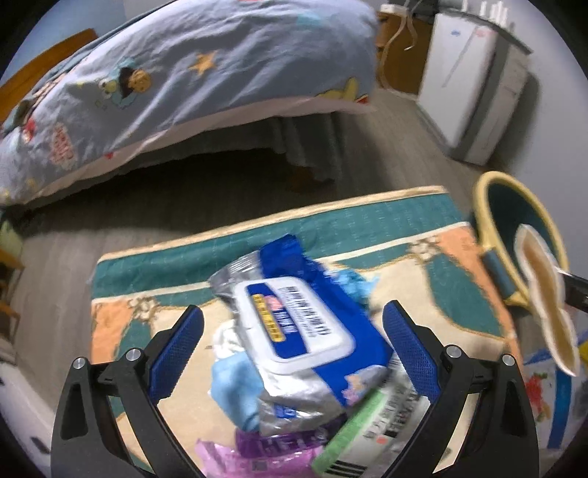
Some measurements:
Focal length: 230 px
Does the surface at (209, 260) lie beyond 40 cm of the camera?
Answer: no
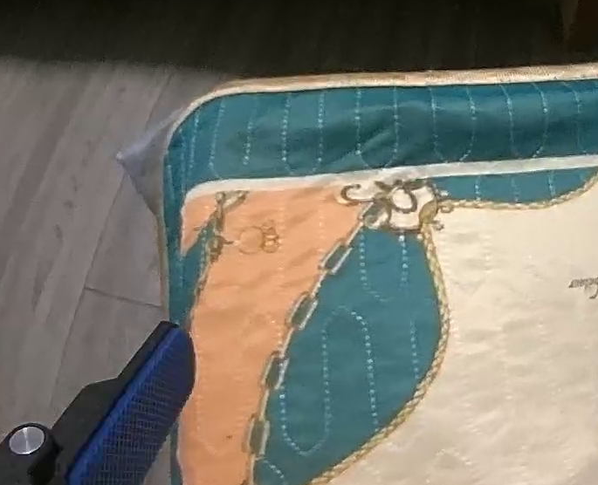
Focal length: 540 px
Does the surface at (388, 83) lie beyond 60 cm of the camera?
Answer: no
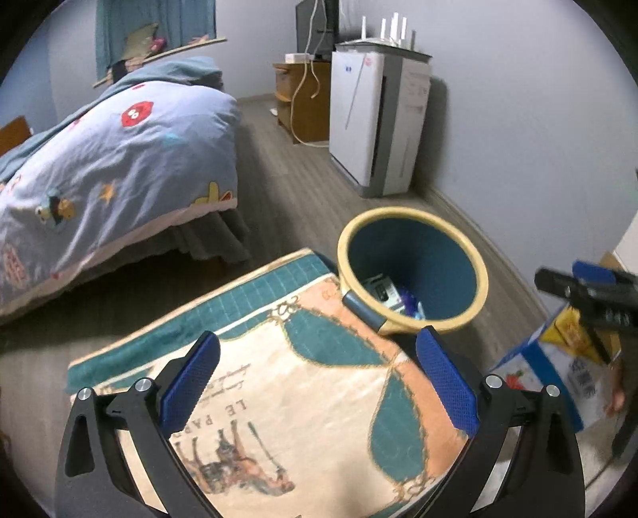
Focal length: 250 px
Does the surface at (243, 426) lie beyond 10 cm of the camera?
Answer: yes
